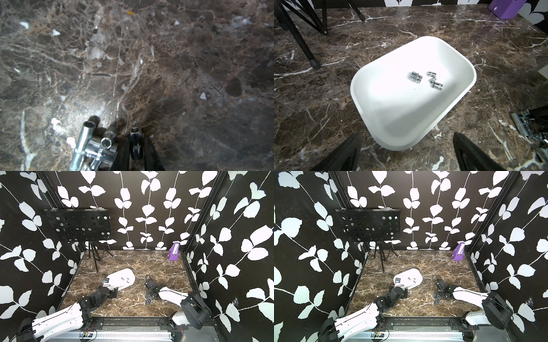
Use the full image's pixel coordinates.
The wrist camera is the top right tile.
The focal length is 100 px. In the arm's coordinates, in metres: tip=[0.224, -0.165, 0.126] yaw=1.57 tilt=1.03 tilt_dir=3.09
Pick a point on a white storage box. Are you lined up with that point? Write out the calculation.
White storage box: pixel (392, 106)
Spot straight below the gripper: (403, 141)
Offset right in the image: about -0.027 m
Offset up in the image: about 0.066 m
Image right, in the arm's axes = (cos(yaw), sin(yaw)) = (cos(1.57), sin(1.57)) = (0.001, 1.000)
Image up, in the arm's axes = (-sin(yaw), cos(yaw)) = (-1.000, 0.001)
Move = offset right * image right + offset up * image up = -0.027 * (0.001, 1.000) + 0.066 * (-1.000, 0.001) = (-0.066, -0.027) m
Target = tip + move = (0.224, -0.165) + (-0.066, -0.027) = (0.158, -0.192) m
Length of the move = sqrt((-0.066)^2 + (-0.027)^2) = 0.071 m
Lined up (within 0.02 m)? 0.071 >= 0.02, so no
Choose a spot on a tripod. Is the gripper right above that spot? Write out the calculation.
Tripod: pixel (310, 59)
Spot straight below the gripper: (403, 141)
Offset right in the image: about -0.238 m
Offset up in the image: about 0.168 m
Image right, in the arm's axes = (cos(yaw), sin(yaw)) = (cos(1.57), sin(1.57)) = (0.001, 1.000)
Image up, in the arm's axes = (-sin(yaw), cos(yaw)) = (-1.000, 0.001)
Move = offset right * image right + offset up * image up = -0.238 * (0.001, 1.000) + 0.168 * (-1.000, 0.001) = (-0.168, -0.238) m
Target = tip + move = (0.224, -0.165) + (-0.168, -0.238) = (0.056, -0.403) m
Length of the move = sqrt((-0.168)^2 + (-0.238)^2) = 0.291 m
Lined up (within 0.02 m)? 0.291 >= 0.02, so no
